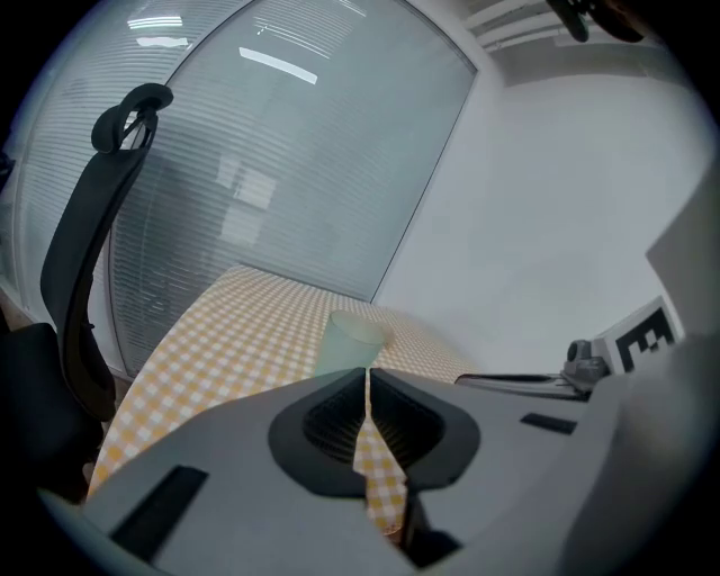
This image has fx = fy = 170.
Input: If I'm looking through this camera, how far away is the cup @ (x=351, y=343)? [m]
Output: Roughly 0.178m.
Input: I'd like to know which is nearer the camera: the spot at pixel (x=484, y=303) or the spot at pixel (x=397, y=190).
Output: The spot at pixel (x=484, y=303).
Input: Depth to the spot at pixel (x=340, y=141), please. [m]
Output: Roughly 0.468m.
Input: Where along the depth axis is the spot at pixel (x=465, y=358), counting from the camera? [m]
Output: Roughly 0.547m.
Input: Tell me the distance between the camera and the spot at pixel (x=351, y=150). [m]
Output: Roughly 0.494m.
